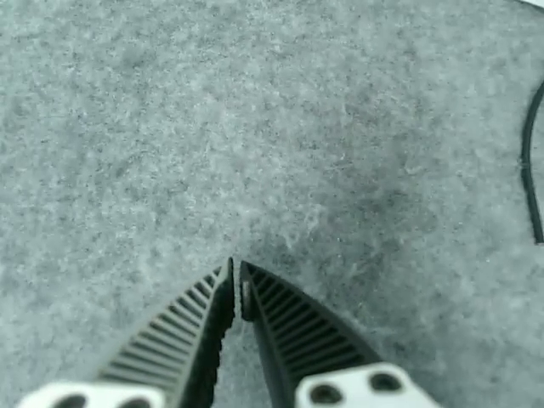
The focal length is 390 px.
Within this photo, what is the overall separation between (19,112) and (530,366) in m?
0.244

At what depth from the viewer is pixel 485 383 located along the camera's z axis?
0.530 ft

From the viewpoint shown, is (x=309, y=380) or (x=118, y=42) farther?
(x=118, y=42)

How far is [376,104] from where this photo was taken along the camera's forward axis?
175mm

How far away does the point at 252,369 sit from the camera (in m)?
0.153

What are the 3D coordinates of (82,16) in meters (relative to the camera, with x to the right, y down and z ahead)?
(-0.082, -0.082, 0.173)

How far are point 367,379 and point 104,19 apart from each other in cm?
17.8

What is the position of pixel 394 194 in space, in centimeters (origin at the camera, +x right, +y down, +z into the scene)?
(5.6, -0.3, 16.9)

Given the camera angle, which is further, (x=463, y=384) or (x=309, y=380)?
(x=463, y=384)

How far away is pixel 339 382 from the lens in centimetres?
7.3

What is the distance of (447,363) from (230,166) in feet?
0.405

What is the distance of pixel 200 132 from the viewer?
17.1cm

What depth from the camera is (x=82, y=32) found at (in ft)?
0.565

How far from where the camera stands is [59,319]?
158 millimetres

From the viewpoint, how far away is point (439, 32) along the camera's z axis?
178 mm

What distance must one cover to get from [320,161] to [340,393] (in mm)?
115
